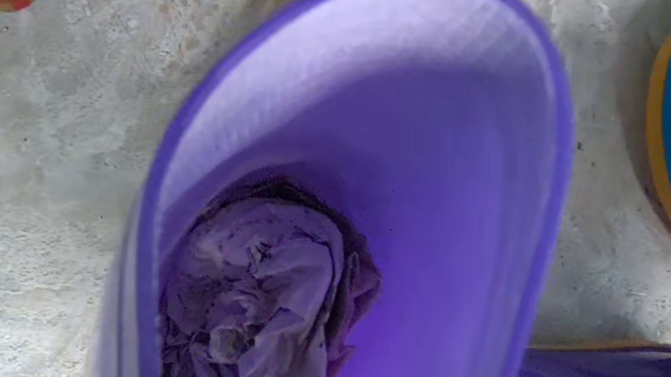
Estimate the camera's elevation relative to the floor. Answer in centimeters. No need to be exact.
approximately 36 cm
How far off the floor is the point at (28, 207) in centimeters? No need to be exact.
approximately 0 cm
